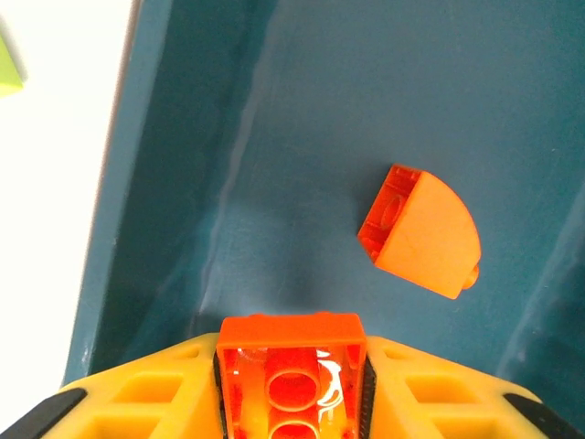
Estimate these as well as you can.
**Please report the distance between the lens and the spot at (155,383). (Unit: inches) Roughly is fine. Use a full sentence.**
The depth of the spot at (155,383) is 3 in.

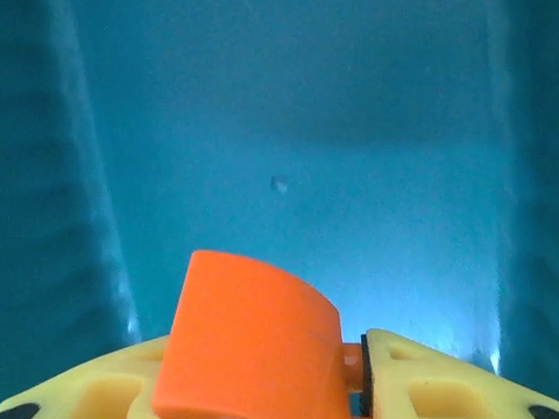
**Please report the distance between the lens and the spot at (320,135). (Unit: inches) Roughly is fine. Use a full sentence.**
The depth of the spot at (320,135) is 5 in.

